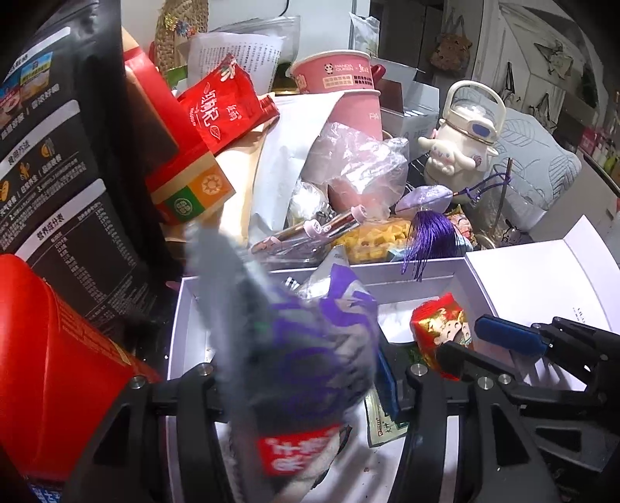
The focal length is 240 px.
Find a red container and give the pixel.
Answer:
[50,387]

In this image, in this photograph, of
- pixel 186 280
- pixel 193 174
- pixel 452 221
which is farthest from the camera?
pixel 452 221

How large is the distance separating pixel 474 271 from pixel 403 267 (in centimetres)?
6.8

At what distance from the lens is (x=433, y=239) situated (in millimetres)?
166

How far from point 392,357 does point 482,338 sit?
10.2cm

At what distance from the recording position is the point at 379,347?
0.092 m

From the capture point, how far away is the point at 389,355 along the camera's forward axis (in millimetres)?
87

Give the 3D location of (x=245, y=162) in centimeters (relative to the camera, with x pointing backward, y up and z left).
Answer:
(-18.4, 8.4, 5.4)

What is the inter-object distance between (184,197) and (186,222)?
0.062 ft

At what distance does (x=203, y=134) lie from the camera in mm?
193

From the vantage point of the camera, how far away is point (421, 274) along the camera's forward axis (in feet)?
0.535

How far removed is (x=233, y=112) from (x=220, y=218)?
0.368 feet

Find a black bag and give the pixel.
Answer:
(58, 174)

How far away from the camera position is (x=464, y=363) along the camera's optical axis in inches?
3.54

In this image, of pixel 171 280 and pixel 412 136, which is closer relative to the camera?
pixel 171 280

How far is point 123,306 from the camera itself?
126 millimetres

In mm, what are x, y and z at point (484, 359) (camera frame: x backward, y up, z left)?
(-83, -47, -84)

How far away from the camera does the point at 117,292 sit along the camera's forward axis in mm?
120

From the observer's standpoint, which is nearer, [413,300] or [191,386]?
[191,386]

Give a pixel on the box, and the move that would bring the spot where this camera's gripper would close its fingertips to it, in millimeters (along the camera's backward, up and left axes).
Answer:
(426, 274), offset (-41, 25, -93)
